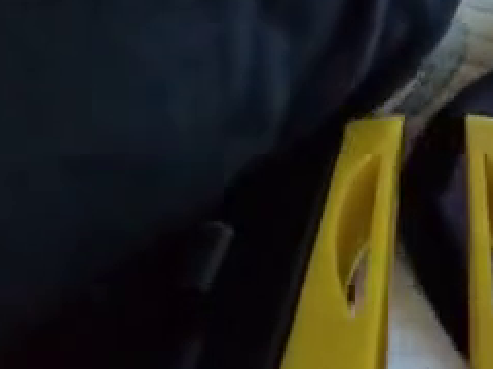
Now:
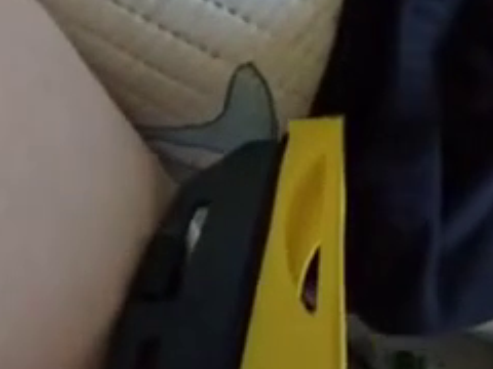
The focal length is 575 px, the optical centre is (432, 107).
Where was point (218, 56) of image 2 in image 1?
out of view
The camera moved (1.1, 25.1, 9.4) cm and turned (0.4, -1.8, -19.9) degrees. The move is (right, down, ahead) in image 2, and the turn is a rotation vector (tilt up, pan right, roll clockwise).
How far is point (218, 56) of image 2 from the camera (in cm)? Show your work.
Same point in image 1: out of view, so can't triangulate
Estimated depth ≈ 15.6 cm
